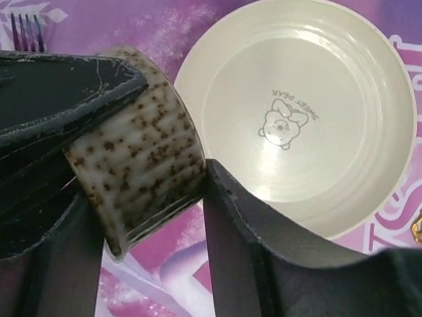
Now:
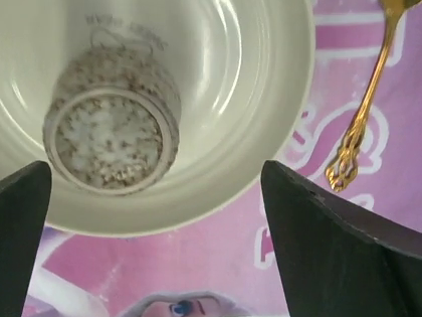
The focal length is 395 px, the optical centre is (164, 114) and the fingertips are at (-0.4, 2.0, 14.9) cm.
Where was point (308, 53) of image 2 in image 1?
[410, 134]
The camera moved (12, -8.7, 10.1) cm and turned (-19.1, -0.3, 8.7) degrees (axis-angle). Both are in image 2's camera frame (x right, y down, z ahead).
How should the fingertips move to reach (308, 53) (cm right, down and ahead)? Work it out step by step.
Same point in image 1: (410, 134)
Lens distortion: small
With the camera's turn undone = (410, 134) rotated by (19.1, 0.3, -8.7) degrees = (417, -41)
Parallax in x = 417 - 308 = 109 px
Pixels from centre = 417 - 164 = 253 px
Depth = (focal length × move right - pixels from centre × move ahead) / parallax = (395 × 12 - 253 × 10.1) / 109 = (4740 - 2555.3) / 109 = 2184.7 / 109 = 20.0 cm
Right of the camera = (x - centre x) × depth / focal length = (308 - 164) × 20.0 / 395 = 7.3 cm
Down from the camera = (y - centre y) × depth / focal length = (53 - 114) × 20.0 / 395 = -3.1 cm
Offset = (right, down, depth) - fingertips = (7.3, -3.1, 20.0) - (-0.4, 2.0, 14.9) = (7.7, -5.1, 5.1) cm
Between the fingers? no
